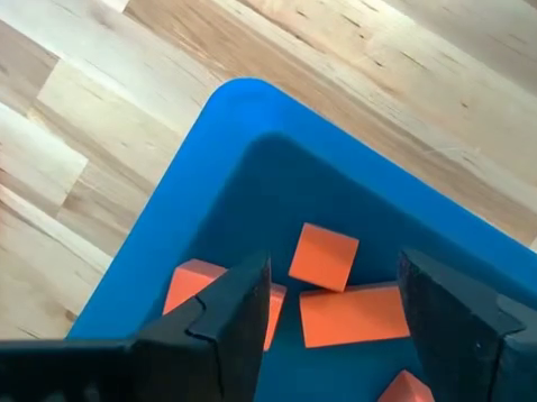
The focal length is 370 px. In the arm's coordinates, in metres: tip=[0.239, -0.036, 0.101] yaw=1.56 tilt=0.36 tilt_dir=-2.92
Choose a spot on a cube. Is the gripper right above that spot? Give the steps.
Cube: pixel (325, 254)
Where the gripper would land: (338, 234)
Offset right in the picture: about -0.007 m
Offset up in the picture: about -0.010 m
Picture right, in the arm's axes = (cos(yaw), sin(yaw)) = (cos(1.56), sin(1.56)) = (0.011, 1.000)
Picture up, in the arm's axes = (-sin(yaw), cos(yaw)) = (-1.000, 0.011)
Move = offset right * picture right + offset up * picture up = -0.007 * (0.011, 1.000) + (-0.010) * (-1.000, 0.011) = (0.010, -0.007) m
Target = tip + move = (0.239, -0.036) + (0.010, -0.007) = (0.249, -0.043) m
Length of the move = sqrt(0.010^2 + (-0.007)^2) = 0.012 m
Lined up (within 0.02 m)? 0.012 < 0.02, so yes
